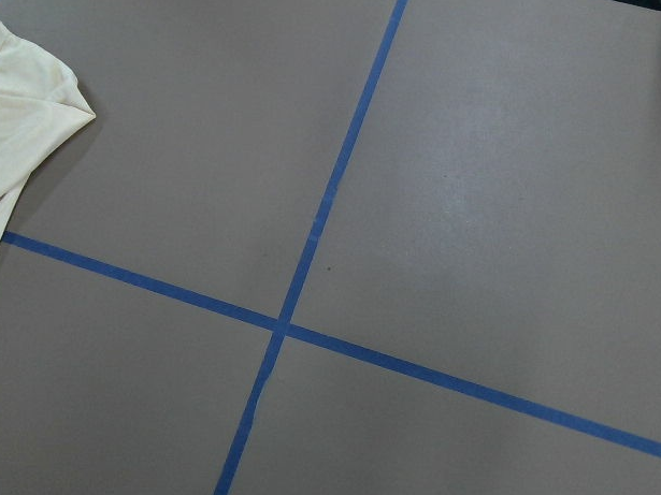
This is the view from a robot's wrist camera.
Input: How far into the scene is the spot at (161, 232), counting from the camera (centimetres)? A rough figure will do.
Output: The spot at (161, 232) sits about 42 cm away.
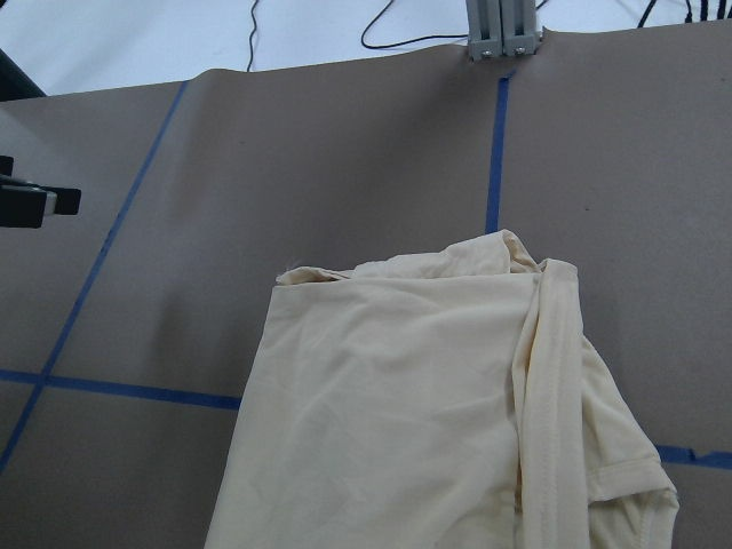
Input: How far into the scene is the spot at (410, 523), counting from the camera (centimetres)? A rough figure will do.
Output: The spot at (410, 523) sits about 33 cm away.
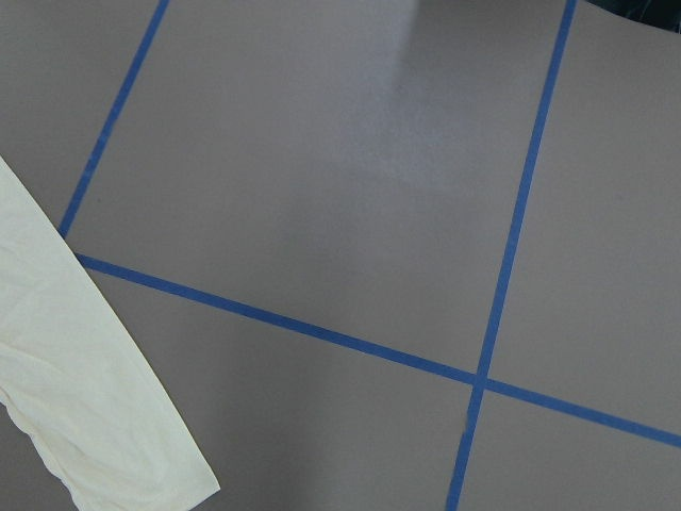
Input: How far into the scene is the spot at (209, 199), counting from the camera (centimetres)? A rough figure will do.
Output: The spot at (209, 199) sits about 47 cm away.
